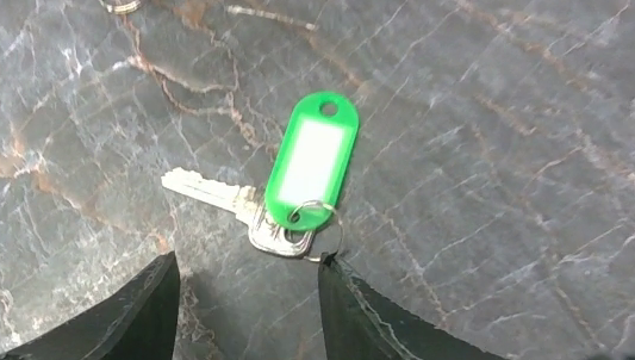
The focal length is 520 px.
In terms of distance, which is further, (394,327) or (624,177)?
(624,177)

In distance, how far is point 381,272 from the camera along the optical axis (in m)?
0.157

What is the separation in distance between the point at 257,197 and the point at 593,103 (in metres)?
0.112

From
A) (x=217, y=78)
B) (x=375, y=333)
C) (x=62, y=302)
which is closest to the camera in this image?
(x=375, y=333)

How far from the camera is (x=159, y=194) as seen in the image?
16.3 cm

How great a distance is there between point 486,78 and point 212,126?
0.092 m

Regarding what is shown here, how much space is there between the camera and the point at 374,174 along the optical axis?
16.7cm

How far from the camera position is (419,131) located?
173 mm

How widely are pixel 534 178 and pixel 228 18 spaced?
116 mm

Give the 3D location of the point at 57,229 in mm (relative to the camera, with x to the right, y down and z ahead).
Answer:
(-85, 16, 158)

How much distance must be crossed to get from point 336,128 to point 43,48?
0.112 metres

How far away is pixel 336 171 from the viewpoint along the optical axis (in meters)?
0.164

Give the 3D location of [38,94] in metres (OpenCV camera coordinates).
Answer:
(-0.100, -0.031, 0.175)

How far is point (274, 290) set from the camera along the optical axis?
15.4cm

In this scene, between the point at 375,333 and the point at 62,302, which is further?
the point at 62,302

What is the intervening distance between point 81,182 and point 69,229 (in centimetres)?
1.6

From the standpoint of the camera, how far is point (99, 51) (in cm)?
18.1

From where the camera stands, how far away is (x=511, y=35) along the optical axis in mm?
185

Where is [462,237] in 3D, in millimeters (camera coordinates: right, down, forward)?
(43, 18, 161)

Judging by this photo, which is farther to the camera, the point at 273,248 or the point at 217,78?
the point at 217,78

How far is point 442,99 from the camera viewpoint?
17.7 cm

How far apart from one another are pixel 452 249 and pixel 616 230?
48 mm

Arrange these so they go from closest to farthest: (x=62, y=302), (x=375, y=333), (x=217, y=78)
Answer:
(x=375, y=333)
(x=62, y=302)
(x=217, y=78)
